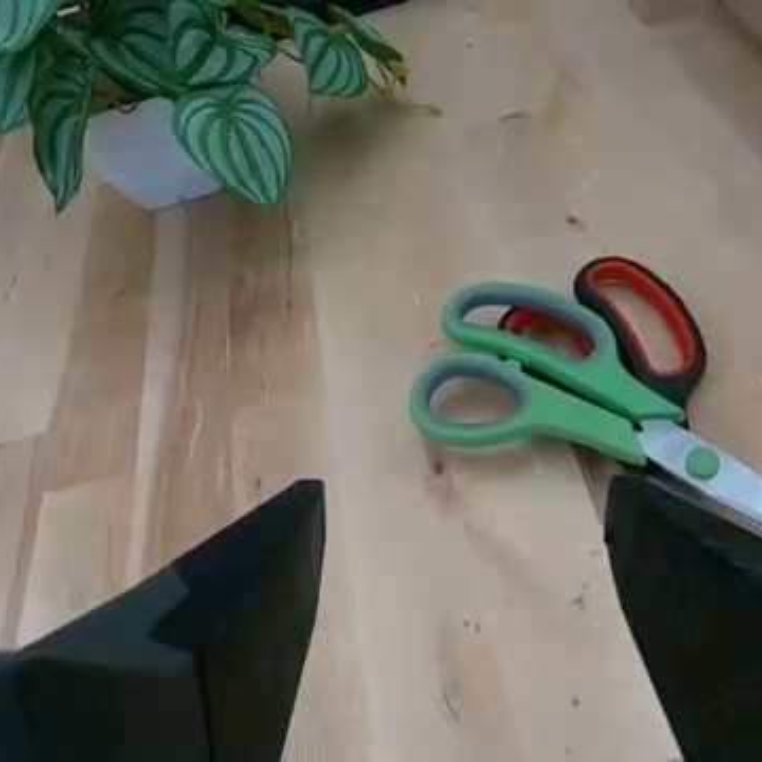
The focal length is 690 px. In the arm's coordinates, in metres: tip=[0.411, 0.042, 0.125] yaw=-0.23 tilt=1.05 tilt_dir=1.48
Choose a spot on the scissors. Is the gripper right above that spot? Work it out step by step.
Scissors: pixel (600, 401)
Where the gripper would land: (536, 708)
Offset right in the picture: about 0.036 m
Offset up in the picture: about 0.097 m
Picture right, in the arm's axes = (cos(yaw), sin(yaw)) = (cos(-0.23), sin(-0.23)) = (0.974, -0.228)
Picture up, in the arm's axes = (-sin(yaw), cos(yaw)) = (0.228, 0.974)
Move = offset right * picture right + offset up * picture up = 0.036 * (0.974, -0.228) + 0.097 * (0.228, 0.974) = (0.057, 0.086) m
Target = tip + move = (0.411, 0.042) + (0.057, 0.086) = (0.468, 0.128) m
Length of the move = sqrt(0.057^2 + 0.086^2) = 0.103 m
Lined up (within 0.02 m)? 0.103 >= 0.02, so no
